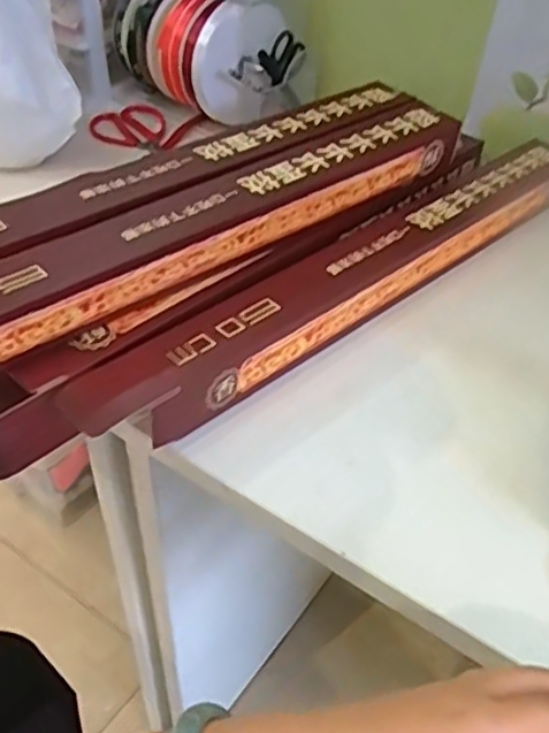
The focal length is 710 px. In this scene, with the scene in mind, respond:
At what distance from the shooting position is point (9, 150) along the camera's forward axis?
0.891 meters

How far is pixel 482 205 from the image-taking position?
0.756 metres

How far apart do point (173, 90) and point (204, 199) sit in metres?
0.503

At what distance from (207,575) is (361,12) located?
744 mm

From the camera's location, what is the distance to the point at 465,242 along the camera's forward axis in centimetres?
74.1

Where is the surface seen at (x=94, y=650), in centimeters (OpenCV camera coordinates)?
(-32.5, 51.6, 128.2)

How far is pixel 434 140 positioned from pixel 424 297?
6.69 inches

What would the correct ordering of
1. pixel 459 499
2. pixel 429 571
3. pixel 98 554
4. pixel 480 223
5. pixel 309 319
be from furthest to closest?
pixel 98 554 > pixel 480 223 > pixel 309 319 > pixel 459 499 > pixel 429 571

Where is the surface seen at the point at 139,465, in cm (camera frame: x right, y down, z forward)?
(-11.7, 8.7, 61.8)

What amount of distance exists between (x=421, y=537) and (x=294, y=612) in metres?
0.743

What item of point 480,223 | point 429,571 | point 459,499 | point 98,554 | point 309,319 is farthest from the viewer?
point 98,554

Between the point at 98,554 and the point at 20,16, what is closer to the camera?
the point at 20,16

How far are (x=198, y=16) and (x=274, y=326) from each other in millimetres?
533

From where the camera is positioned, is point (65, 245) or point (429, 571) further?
point (65, 245)

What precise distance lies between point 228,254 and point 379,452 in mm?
215

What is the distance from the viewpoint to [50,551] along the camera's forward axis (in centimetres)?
137.7

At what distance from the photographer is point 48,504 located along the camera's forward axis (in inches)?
55.79

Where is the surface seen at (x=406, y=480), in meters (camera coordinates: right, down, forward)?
(0.103, 0.088, 0.544)

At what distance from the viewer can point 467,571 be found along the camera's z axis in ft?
1.579

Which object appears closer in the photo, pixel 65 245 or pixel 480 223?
pixel 65 245

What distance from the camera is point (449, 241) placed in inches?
28.24

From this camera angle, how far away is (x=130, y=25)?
98.9 centimetres

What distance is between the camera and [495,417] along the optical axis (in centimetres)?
60.0
